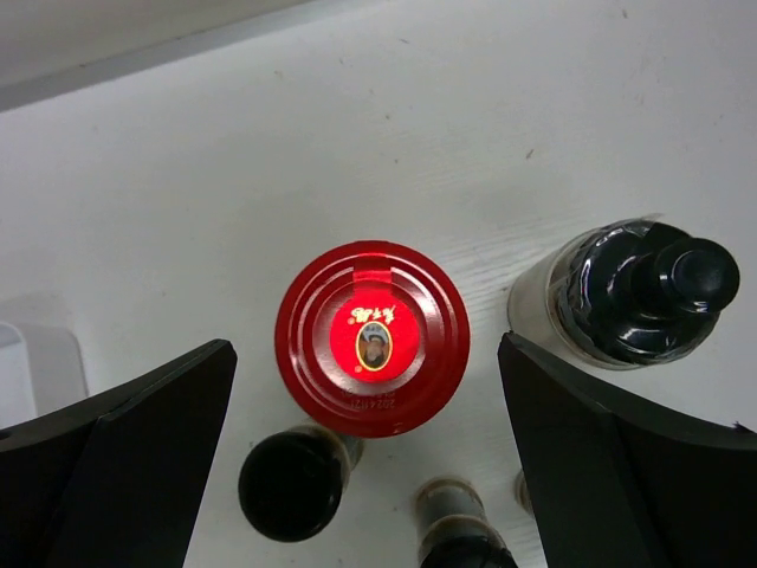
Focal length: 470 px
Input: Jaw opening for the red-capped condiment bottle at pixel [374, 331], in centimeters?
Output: 6.4 cm
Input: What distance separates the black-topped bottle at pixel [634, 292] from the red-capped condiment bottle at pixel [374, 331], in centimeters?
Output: 9.5 cm
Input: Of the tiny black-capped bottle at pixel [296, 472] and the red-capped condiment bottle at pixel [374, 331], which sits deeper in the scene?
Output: The tiny black-capped bottle
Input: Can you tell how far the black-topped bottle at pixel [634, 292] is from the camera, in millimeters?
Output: 166 mm
